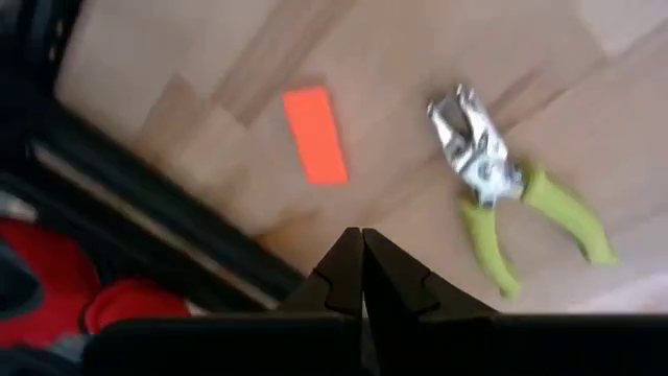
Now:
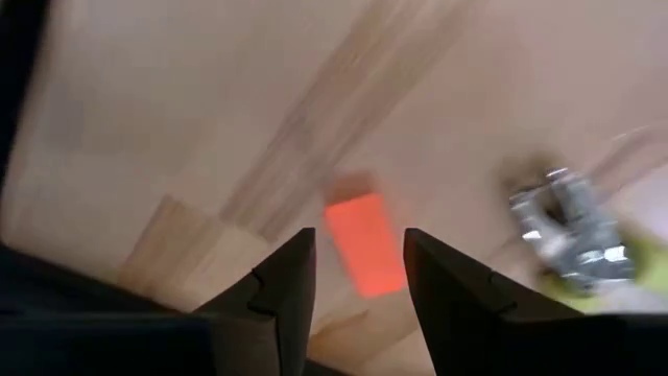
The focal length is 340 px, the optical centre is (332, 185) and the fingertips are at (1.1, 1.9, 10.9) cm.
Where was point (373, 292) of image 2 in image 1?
[320, 181]
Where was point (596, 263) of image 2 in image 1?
[496, 182]
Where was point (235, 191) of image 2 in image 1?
[225, 75]
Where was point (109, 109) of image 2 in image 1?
out of view
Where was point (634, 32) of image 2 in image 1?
out of view
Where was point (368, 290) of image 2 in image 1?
[316, 178]
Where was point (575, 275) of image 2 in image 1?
[481, 192]
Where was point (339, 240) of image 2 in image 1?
[295, 130]
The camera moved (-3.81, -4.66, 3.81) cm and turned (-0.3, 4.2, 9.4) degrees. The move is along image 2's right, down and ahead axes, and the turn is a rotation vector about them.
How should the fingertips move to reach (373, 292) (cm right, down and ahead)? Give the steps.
In image 1: (320, 181)
Lens distortion: small
Without the rotation = (320, 181) rotated by (0.3, -4.2, -9.4) degrees = (294, 183)
Disparity in y = 183 - 292 = -109 px
Pixels from centre = 183 - 185 = -2 px
Depth = (focal length · move down - pixels from centre · move ahead) / disparity = (340 · (-4.66) - (-2) · 3.81) / (-109) = (-1584.4 - (-7.62)) / (-109) = -1576.78 / (-109) = 14.5 cm
Right of the camera = (x - centre x) · depth / focal length = (373 - 332) · 14.5 / 340 = 1.7 cm
Down from the camera = (y - centre y) · depth / focal length = (292 - 185) · 14.5 / 340 = 4.6 cm
Offset = (right, down, depth) - fingertips = (1.7, 4.6, 14.5) - (1.1, 1.9, 10.9) = (0.6, 2.7, 3.6) cm
Between the fingers? no
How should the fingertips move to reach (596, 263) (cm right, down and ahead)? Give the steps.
In image 1: (496, 182)
Lens distortion: small
Without the rotation = (496, 182) rotated by (0.3, -4.2, -9.4) degrees = (464, 156)
Disparity in x = 464 - 596 = -132 px
Pixels from centre = 464 - 332 = 132 px
Depth = (focal length · move right - pixels from centre · move ahead) / disparity = (340 · (-3.81) - 132 · 3.81) / (-132) = (-1295.4 - 502.92) / (-132) = -1798.32 / (-132) = 13.6 cm
Right of the camera ≈ 10.7 cm
Down from the camera ≈ 3.2 cm
Offset = (right, down, depth) - fingertips = (10.7, 3.2, 13.6) - (1.1, 1.9, 10.9) = (9.6, 1.3, 2.7) cm
Between the fingers? no
